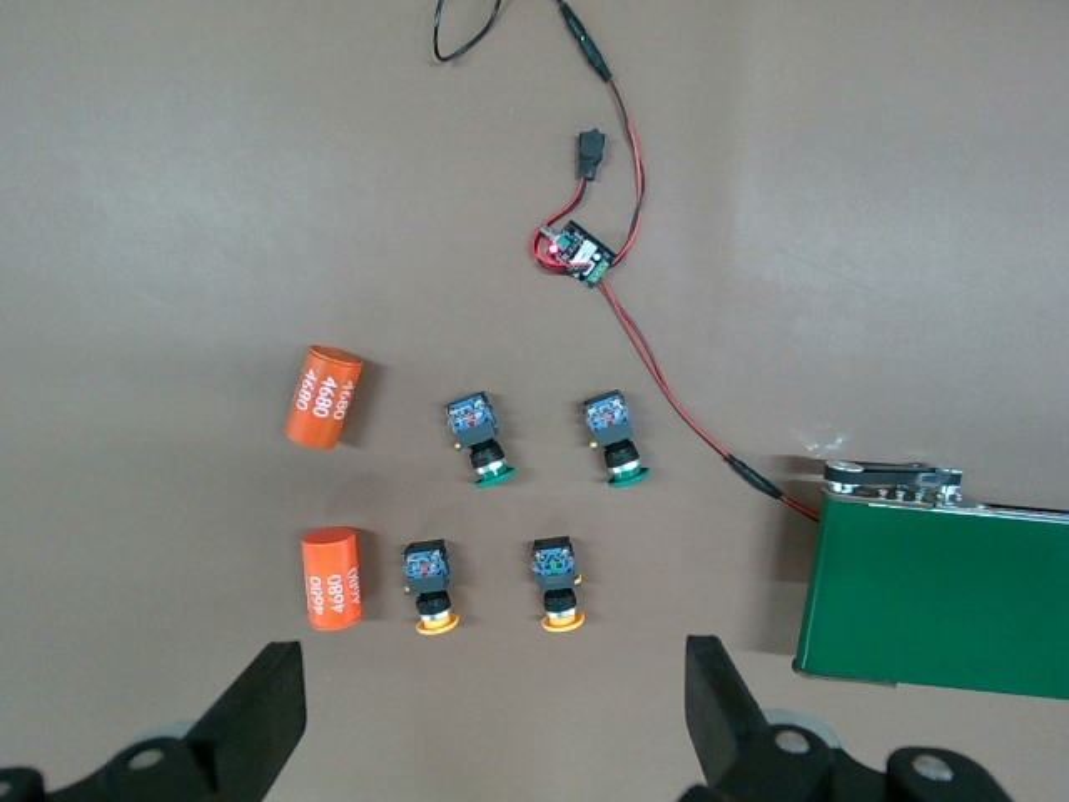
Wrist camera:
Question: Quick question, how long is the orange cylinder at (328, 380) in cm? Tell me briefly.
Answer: I make the orange cylinder at (328, 380) about 8.6 cm.

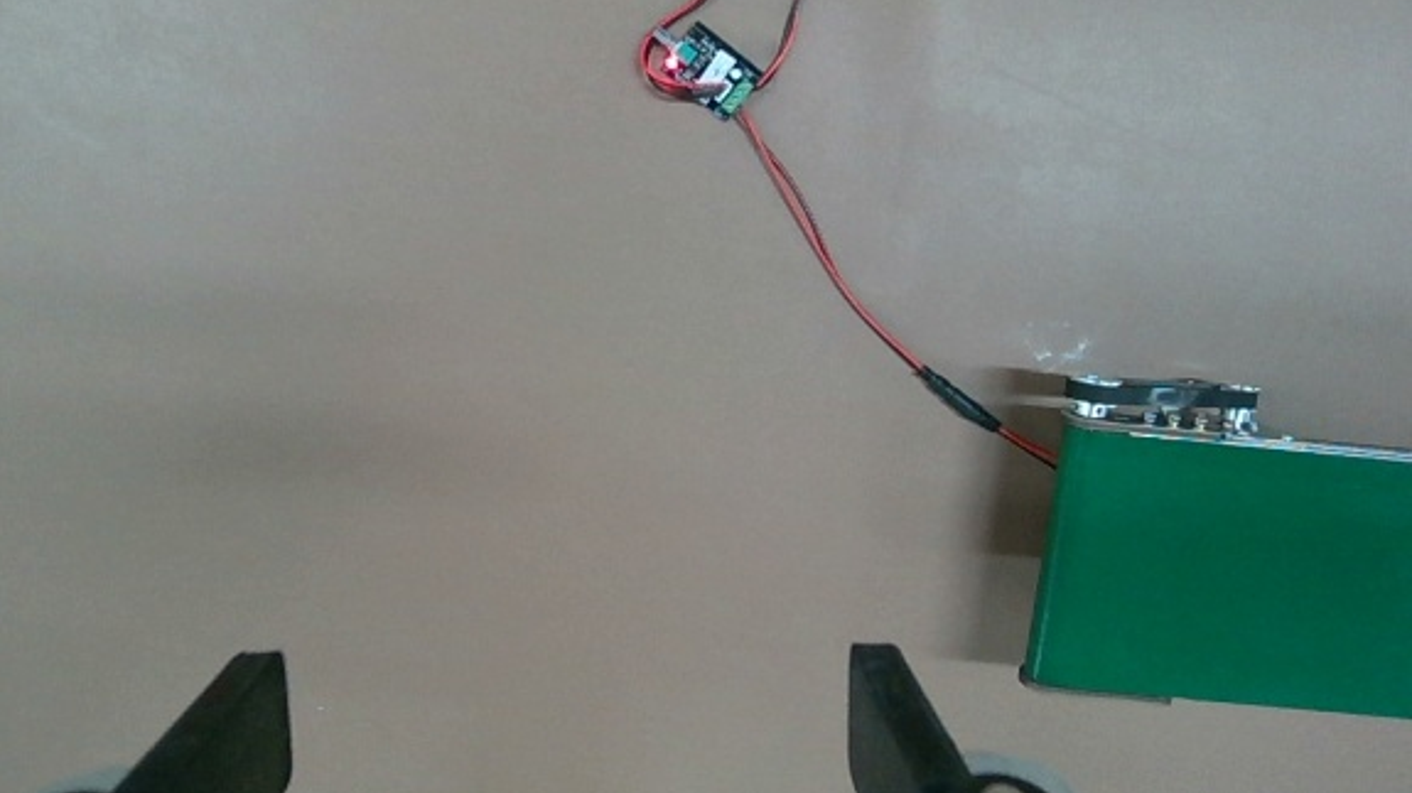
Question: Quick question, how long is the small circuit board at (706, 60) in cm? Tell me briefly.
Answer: I make the small circuit board at (706, 60) about 5.0 cm.

